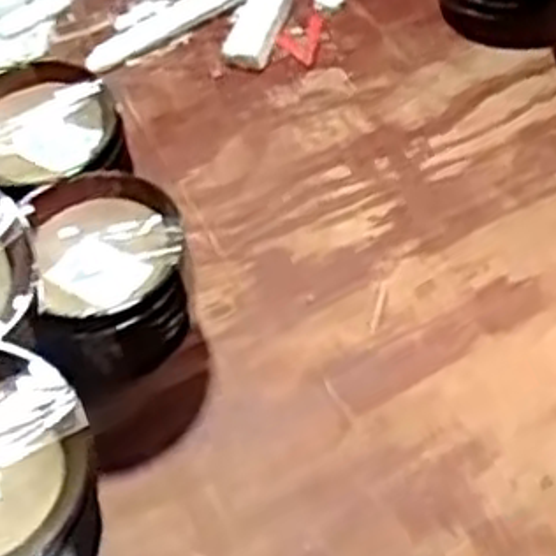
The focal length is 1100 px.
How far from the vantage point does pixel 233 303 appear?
37.13 inches

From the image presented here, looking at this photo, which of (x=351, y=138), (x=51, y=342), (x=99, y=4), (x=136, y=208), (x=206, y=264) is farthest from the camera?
(x=99, y=4)

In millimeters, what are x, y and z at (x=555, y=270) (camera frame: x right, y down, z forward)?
(239, -7, 945)

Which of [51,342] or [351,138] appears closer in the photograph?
[51,342]

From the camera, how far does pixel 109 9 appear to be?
122.4cm

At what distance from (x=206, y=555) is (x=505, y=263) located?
0.36 metres

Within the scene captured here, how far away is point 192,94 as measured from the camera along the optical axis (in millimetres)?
1120

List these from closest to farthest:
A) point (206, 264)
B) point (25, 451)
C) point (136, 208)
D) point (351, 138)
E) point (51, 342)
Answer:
point (25, 451) < point (51, 342) < point (136, 208) < point (206, 264) < point (351, 138)

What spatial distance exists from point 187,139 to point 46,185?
24.7 cm

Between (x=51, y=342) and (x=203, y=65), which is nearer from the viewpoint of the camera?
(x=51, y=342)

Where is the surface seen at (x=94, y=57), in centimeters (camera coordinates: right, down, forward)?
(-19.0, -22.8, 113.5)

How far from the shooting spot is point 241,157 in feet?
3.42

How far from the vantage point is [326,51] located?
115.7 centimetres

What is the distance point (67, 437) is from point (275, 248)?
0.41 meters

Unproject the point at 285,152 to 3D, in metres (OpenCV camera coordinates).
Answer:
(0.008, -0.120, 1.050)

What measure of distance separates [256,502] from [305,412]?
85mm

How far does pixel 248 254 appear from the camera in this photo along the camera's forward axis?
3.205 feet

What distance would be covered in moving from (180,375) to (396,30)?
0.49 metres

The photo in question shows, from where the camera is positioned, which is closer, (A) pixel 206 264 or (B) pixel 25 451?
(B) pixel 25 451

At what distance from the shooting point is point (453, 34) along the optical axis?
1.18 metres

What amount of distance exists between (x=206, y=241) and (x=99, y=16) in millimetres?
365

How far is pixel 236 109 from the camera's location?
3.570 feet

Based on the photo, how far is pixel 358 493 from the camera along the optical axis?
32.53 inches
